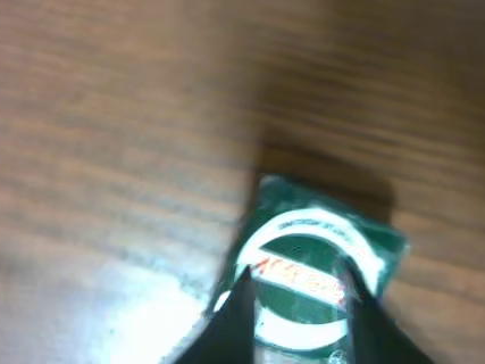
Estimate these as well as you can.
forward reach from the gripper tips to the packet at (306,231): 1.7 in
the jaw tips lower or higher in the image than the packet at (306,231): lower
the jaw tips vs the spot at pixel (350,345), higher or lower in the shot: higher
